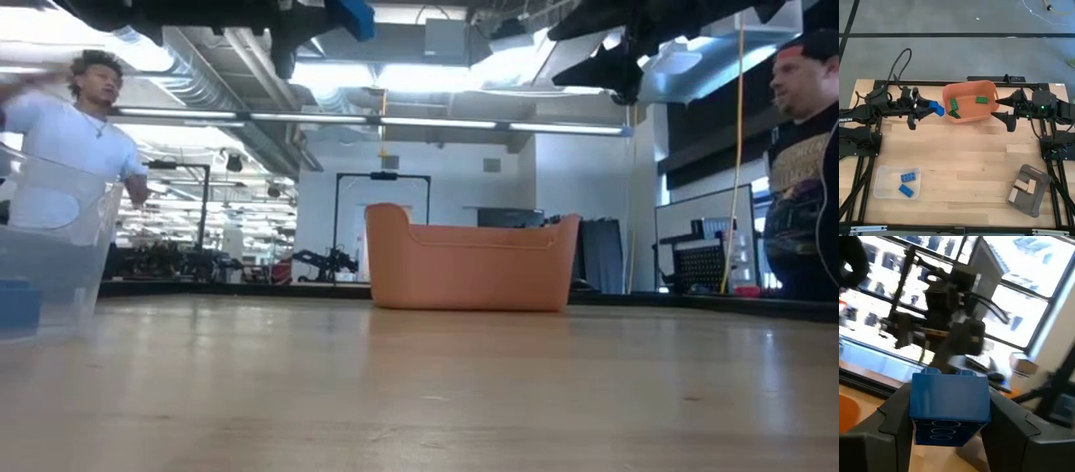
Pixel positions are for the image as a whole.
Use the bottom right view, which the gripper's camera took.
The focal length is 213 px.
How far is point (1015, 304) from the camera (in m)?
3.205
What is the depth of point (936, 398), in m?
0.082
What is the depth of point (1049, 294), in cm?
309.0
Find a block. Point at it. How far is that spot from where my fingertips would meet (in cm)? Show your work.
Where the fingertips would meet: at (945, 393), depth ≈ 11.0 cm
Block: at (948, 402), depth ≈ 8.1 cm
Ahead = object depth - fingertip depth = 8.1 - 11.0 = -2.9 cm
Right of the fingertips ≈ -0.1 cm
Down from the fingertips ≈ -0.1 cm
Total distance = sqrt(ahead^2 + right^2 + down^2) = sqrt((-2.9)^2 + (-0.1)^2 + (-0.1)^2) = 2.9 cm
